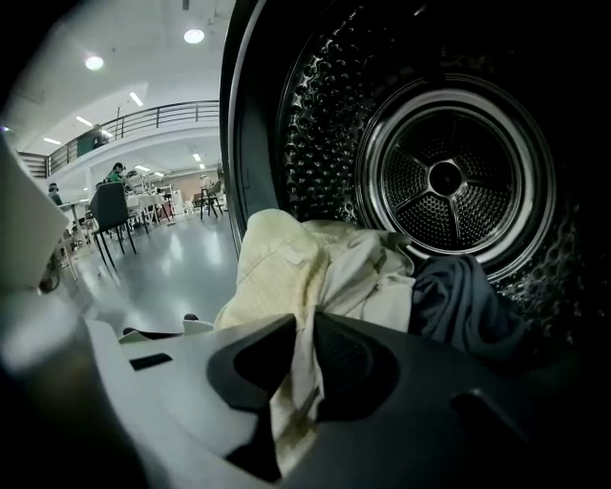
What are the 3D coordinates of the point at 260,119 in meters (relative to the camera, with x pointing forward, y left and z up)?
(0.175, 0.066, 0.186)

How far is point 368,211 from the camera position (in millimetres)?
489

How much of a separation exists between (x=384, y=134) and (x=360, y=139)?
0.268 feet

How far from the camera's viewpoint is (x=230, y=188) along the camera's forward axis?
220 millimetres

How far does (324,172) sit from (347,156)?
4.64 inches

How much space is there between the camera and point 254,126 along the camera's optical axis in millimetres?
179

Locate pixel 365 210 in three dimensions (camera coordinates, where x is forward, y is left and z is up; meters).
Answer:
(0.493, -0.225, 0.112)

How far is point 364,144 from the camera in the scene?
16.04 inches

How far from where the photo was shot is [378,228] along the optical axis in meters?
0.48

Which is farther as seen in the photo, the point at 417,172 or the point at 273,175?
the point at 417,172

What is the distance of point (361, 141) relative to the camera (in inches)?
15.98

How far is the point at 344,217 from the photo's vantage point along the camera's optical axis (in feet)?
1.57

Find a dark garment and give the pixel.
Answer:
(463, 301)

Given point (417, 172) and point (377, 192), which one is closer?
point (417, 172)

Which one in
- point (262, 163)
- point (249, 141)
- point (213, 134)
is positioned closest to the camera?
point (249, 141)

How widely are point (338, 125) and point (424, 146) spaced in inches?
10.33

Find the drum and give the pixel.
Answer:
(444,178)

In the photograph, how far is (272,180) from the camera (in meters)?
0.25

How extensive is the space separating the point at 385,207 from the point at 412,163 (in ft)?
0.57
